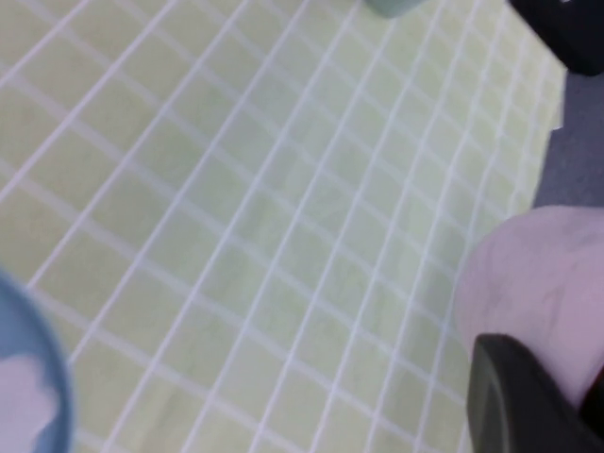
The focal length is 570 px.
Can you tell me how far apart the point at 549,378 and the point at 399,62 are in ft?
1.919

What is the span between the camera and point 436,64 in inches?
26.66

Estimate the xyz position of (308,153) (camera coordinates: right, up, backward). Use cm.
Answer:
(0.9, 7.1, -50.5)

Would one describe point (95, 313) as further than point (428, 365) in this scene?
No

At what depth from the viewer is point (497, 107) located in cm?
72.7

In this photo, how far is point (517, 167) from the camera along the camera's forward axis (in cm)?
70.5

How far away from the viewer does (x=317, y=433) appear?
1.338 feet

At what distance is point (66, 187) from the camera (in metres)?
0.370

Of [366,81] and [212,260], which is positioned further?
[366,81]

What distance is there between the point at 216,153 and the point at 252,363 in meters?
0.165

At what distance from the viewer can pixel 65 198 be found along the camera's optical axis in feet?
1.204

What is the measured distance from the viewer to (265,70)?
515 millimetres

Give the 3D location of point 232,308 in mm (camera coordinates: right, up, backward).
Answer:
(-46, -52, -403)

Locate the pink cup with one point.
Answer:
(538,274)

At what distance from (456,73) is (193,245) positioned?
0.444 m

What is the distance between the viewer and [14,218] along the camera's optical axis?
1.131 feet

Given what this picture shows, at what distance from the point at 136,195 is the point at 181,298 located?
0.257 ft
